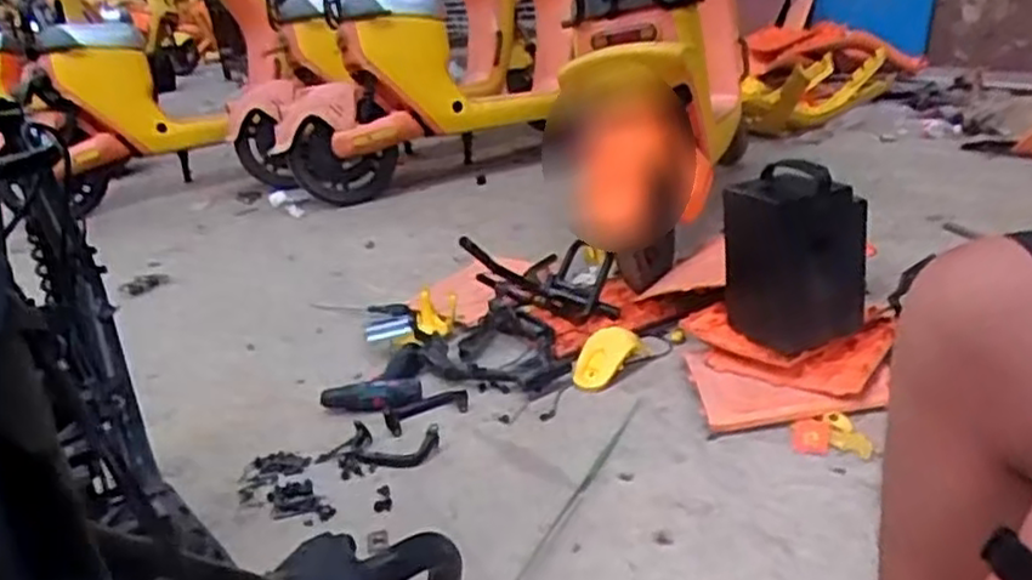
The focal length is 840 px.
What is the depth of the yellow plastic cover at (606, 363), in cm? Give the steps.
Edge pixels: (629, 329), (574, 386)
Actual size ≈ 14.7 cm
Apparent size = √((629 - 574)² + (386 - 329)²) = 79 px
Depth = focal length × actual size / apparent size = 840 × 14.7 / 79 = 156.3 cm
